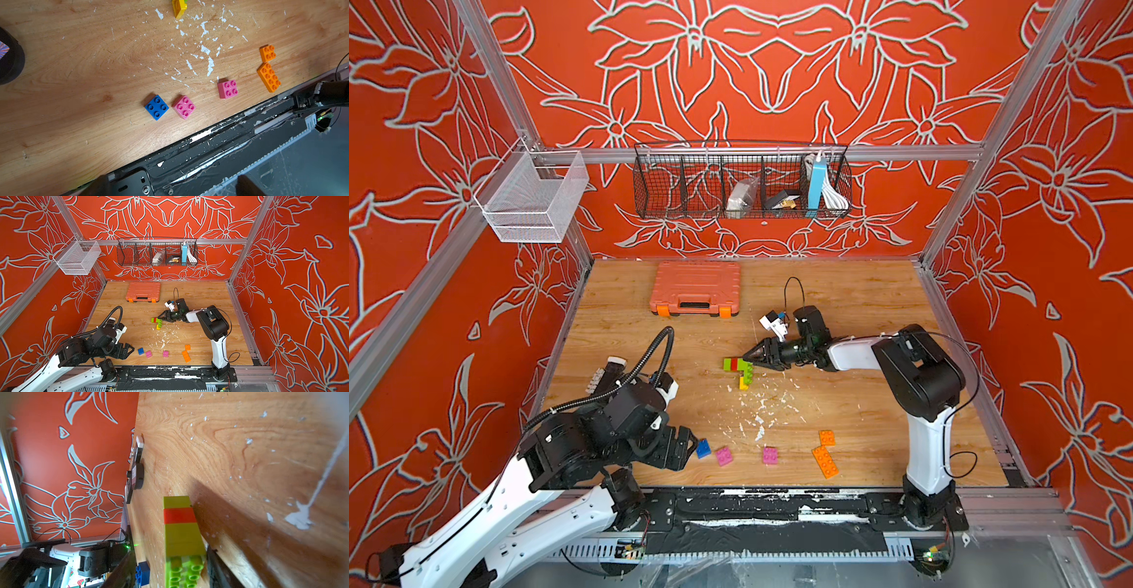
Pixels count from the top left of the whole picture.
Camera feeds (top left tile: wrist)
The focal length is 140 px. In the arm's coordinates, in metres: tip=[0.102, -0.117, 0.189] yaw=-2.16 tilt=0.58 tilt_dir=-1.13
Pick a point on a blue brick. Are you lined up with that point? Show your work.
Blue brick: at (157, 107)
Going straight down, the gripper lands at: (141, 133)
Gap right in the picture ≈ 0.026 m
Gap up in the picture ≈ 0.044 m
Picture right, in the arm's axes = (cos(yaw), sin(yaw)) = (cos(-2.16), sin(-2.16)) = (-0.556, -0.831)
Picture up, in the arm's axes = (-sin(yaw), cos(yaw)) = (0.831, -0.556)
Move = gap right × picture right + gap up × picture up = 0.026 × (-0.556, -0.831) + 0.044 × (0.831, -0.556) = (0.022, -0.046) m
Goal = tip + move = (0.102, -0.117) + (0.022, -0.046) = (0.124, -0.163) m
Distance to move = √(0.022² + (-0.046)²) = 0.051 m
Lined up (within 0.02 m)? 0.051 ≥ 0.02, so no
